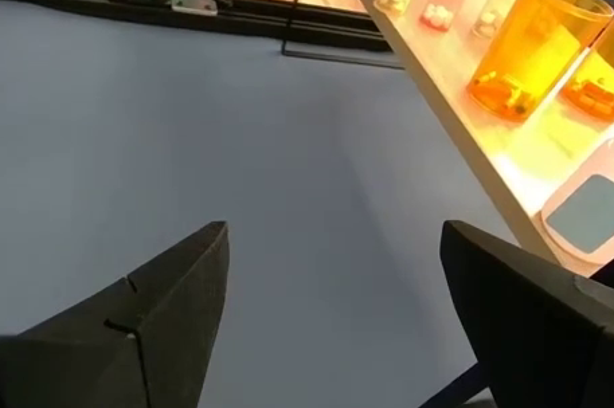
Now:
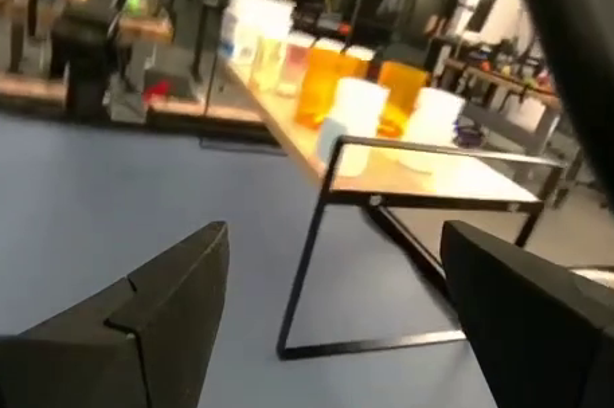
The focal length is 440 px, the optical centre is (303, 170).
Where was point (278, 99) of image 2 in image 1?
[425, 31]
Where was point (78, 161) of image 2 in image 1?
[136, 82]
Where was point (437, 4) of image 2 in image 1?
out of view
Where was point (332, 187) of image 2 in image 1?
hidden
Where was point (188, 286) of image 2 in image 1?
on the gripper
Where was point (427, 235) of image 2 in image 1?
hidden
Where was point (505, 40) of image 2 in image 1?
out of view
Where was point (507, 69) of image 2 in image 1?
out of view
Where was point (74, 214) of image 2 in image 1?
[140, 176]
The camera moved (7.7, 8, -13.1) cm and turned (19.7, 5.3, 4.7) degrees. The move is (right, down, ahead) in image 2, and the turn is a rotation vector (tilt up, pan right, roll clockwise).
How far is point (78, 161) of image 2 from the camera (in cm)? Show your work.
Same point in image 1: (136, 82)
Lens distortion: small
With the camera's turn undone = (136, 82) rotated by (-19.7, -5.3, -4.7) degrees = (87, 251)
Disparity in y = 251 - 161 = 90 px
Pixels from centre = 251 - 170 = 81 px
Depth = (focal length · move down - pixels from centre · move ahead) / disparity = (440 · 8 - 81 · (-13.1)) / 90 = (3520 - (-1061.1)) / 90 = 4581.1 / 90 = 50.9 cm
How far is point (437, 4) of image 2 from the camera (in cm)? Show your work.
Same point in image 1: out of view, so can't triangulate
Estimated depth ≈ 435.5 cm
